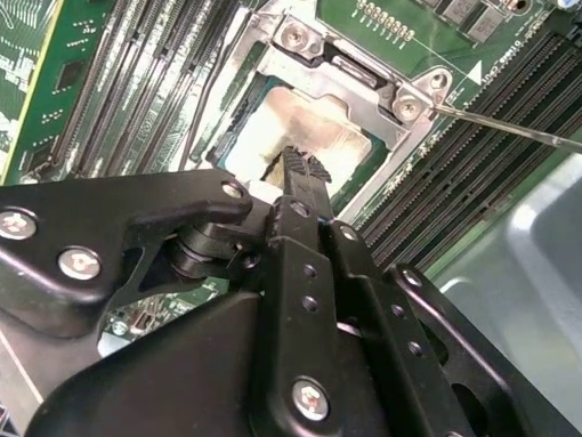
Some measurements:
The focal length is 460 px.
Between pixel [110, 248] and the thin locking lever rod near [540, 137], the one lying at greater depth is the thin locking lever rod near [540, 137].
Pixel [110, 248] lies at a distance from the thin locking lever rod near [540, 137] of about 106 millimetres.
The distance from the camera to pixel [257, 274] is 99 millimetres.
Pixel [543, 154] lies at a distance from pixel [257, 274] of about 130 millimetres.
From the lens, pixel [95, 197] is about 82 millimetres away.
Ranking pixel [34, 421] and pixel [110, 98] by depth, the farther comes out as pixel [110, 98].
